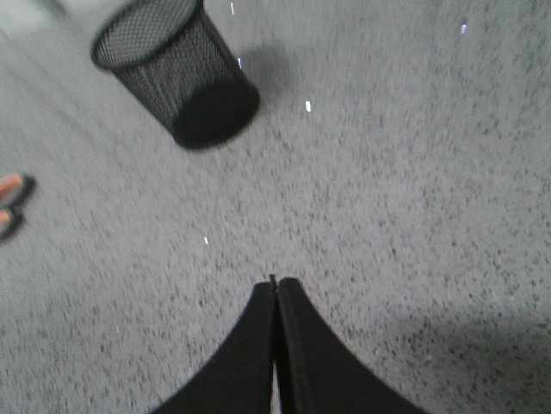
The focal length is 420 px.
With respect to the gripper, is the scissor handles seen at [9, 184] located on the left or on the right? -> left
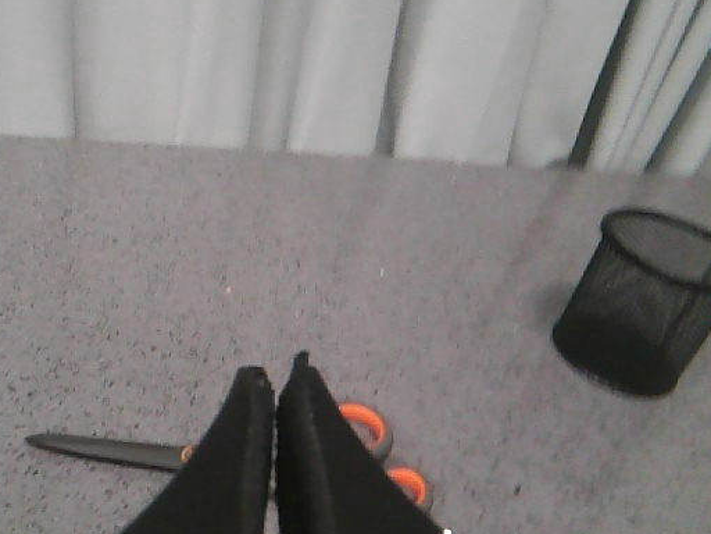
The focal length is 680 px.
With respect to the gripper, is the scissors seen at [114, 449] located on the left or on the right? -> left
